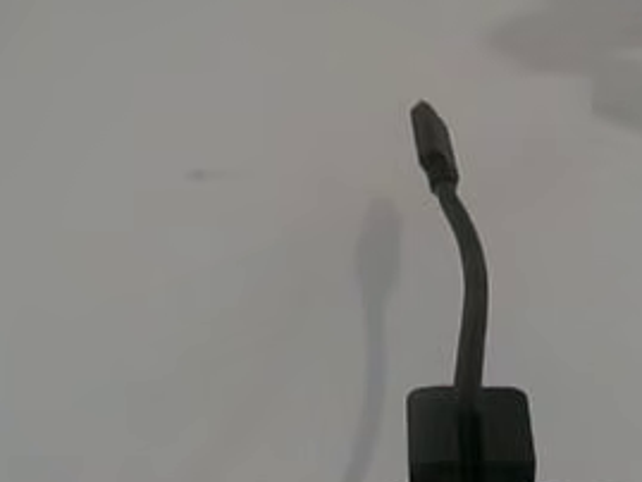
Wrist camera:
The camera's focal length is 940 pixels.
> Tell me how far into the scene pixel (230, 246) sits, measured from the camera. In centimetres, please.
Around 35.4 centimetres.
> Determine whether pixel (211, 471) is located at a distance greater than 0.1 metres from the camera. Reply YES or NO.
YES
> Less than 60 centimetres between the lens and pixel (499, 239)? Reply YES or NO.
YES
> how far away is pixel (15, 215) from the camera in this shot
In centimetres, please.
I'd estimate 39.6 centimetres.
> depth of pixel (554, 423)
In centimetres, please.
Pixel (554, 423) sits about 27.1 centimetres away.
